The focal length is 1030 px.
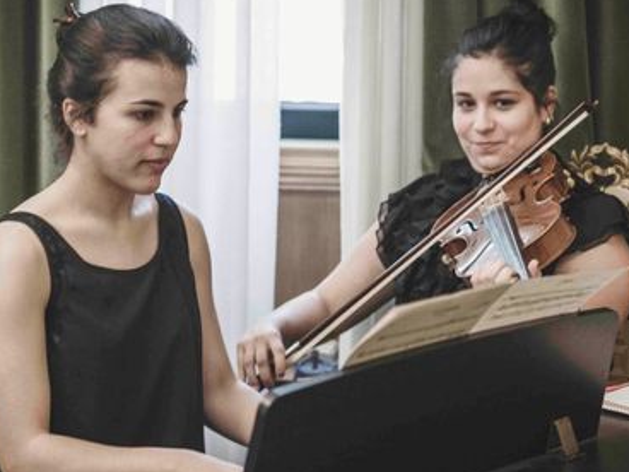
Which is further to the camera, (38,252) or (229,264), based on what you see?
(229,264)

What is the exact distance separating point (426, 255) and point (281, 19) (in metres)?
0.85

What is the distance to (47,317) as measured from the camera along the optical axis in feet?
4.82

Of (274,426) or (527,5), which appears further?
(527,5)

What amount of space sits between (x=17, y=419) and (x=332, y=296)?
0.89 metres

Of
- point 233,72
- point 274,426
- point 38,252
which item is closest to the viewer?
point 274,426

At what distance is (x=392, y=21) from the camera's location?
2386 millimetres

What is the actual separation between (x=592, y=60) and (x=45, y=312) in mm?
1499

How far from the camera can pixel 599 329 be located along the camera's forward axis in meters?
1.17

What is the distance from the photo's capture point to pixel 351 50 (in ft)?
7.84

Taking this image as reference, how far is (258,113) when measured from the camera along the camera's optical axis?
7.84 ft

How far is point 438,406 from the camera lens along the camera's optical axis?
1.01m

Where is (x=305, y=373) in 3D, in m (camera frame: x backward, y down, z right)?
(-2.38, 0.32, -0.02)

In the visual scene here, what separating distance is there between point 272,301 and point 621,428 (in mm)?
1196

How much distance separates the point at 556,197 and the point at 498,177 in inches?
4.4

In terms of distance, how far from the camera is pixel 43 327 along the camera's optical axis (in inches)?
56.6

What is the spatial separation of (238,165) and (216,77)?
0.21 m

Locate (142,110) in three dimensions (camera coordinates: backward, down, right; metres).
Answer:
(-1.51, -0.19, -0.25)

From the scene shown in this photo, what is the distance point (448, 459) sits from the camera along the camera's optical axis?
41.9 inches

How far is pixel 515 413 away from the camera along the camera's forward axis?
1.12 metres

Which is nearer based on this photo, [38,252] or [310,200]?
[38,252]

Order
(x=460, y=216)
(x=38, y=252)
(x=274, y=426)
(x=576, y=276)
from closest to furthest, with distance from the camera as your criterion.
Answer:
(x=274, y=426), (x=576, y=276), (x=38, y=252), (x=460, y=216)

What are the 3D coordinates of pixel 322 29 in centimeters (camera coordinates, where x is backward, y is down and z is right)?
(-266, -53, 2)
